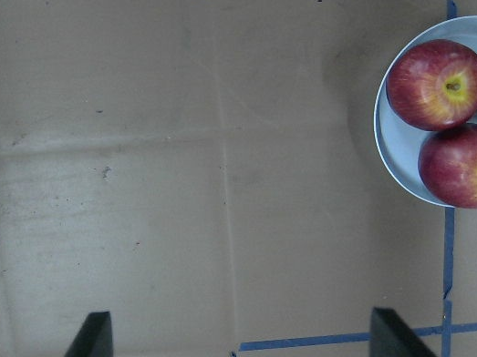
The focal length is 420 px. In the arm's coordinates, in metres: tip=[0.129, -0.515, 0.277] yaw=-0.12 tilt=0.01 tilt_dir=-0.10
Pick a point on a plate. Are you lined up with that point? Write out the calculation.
Plate: pixel (399, 140)
Going straight down, the gripper lands at: (217, 197)
Error right in the image ≈ 0.182 m
Error up in the image ≈ 0.054 m
Image right, in the arm's axes = (cos(yaw), sin(yaw)) = (cos(-0.12), sin(-0.12)) = (0.993, -0.120)
Image up, in the arm's axes = (-sin(yaw), cos(yaw)) = (0.120, 0.993)
Move = error right × image right + error up × image up = 0.182 × (0.993, -0.120) + 0.054 × (0.120, 0.993) = (0.187, 0.032) m
New position = tip + move = (0.129, -0.515) + (0.187, 0.032) = (0.316, -0.483) m
Distance to move = √(0.187² + 0.032²) = 0.190 m
Lined up (within 0.02 m)? 0.190 ≥ 0.02, so no
